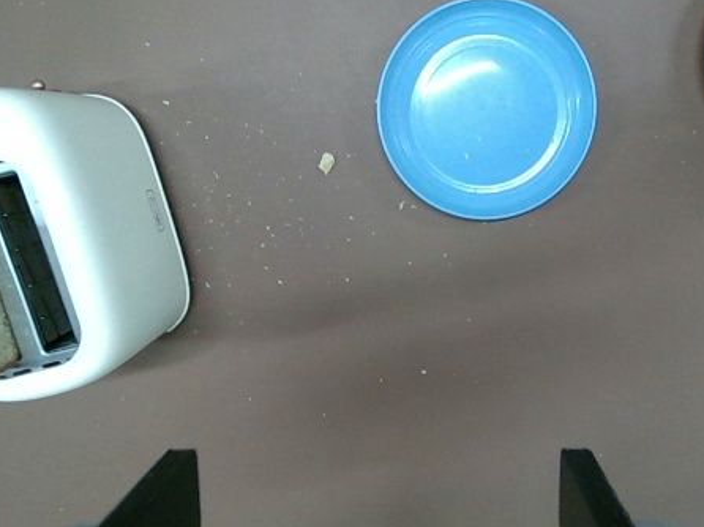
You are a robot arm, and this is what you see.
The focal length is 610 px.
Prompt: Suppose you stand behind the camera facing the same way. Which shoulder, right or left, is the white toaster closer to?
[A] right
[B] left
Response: B

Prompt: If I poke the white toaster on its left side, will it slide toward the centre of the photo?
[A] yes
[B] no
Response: A

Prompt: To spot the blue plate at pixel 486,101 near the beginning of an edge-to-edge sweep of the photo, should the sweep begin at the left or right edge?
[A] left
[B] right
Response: B

